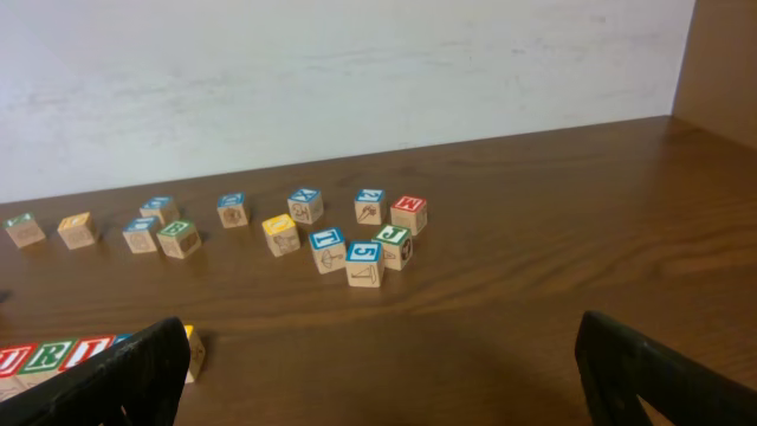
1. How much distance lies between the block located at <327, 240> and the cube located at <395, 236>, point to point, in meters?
0.066 meters
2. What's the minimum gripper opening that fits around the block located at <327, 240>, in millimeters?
29 millimeters
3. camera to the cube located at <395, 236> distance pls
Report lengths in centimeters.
36.9 centimeters
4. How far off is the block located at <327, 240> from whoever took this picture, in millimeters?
372 millimeters
